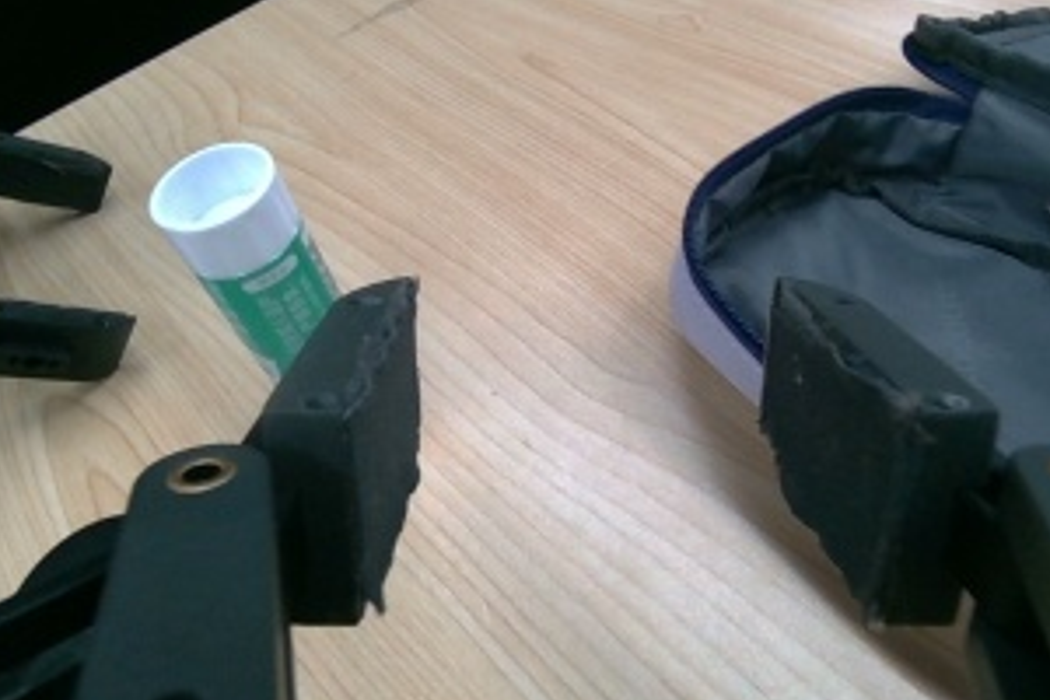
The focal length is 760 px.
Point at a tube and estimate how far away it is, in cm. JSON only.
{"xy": [250, 250], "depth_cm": 14.7}
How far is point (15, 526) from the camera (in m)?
0.22
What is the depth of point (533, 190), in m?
0.27
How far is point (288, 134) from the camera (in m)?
0.32
